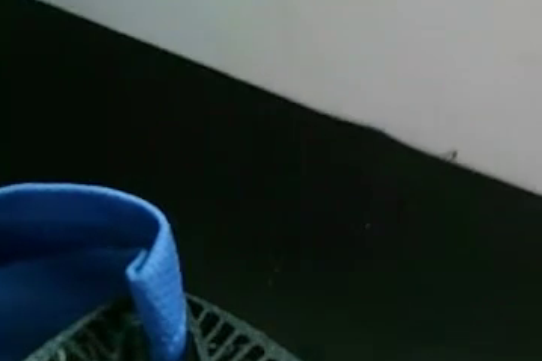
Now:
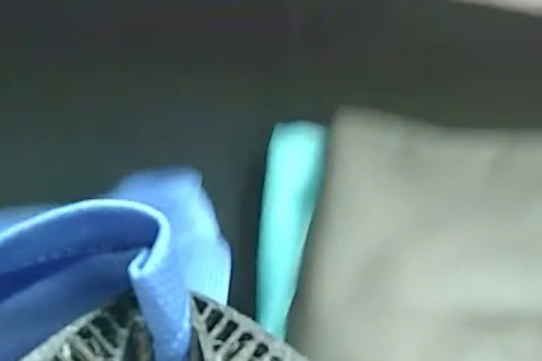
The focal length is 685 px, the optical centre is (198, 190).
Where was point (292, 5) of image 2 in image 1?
[370, 182]
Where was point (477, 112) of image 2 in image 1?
out of view
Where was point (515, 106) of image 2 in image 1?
out of view
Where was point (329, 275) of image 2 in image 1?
out of view
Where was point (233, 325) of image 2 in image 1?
on the gripper
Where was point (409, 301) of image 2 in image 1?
out of view
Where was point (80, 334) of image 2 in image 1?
on the gripper
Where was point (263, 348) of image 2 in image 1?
on the gripper
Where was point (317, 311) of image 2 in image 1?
out of view
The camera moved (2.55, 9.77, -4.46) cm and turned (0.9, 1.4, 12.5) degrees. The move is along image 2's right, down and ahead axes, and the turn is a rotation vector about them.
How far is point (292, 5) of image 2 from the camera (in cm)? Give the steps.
Match in image 1: (370, 182)
Lens distortion: small
Corrected for the turn = (370, 182) rotated by (-0.9, -1.4, -12.5) degrees = (348, 158)
Disparity in y = 158 - 5 = 153 px
Pixels from centre = 158 - 190 = -32 px
Depth = (focal length * move down - pixels from centre * move ahead) / disparity = (685 * 9.77 - (-32) * (-4.46)) / 153 = (6692.45 - 142.72) / 153 = 6549.73 / 153 = 42.8 cm
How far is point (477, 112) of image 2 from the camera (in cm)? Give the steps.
Match in image 1: out of view, so can't triangulate
Depth by eye: about 41.0 cm
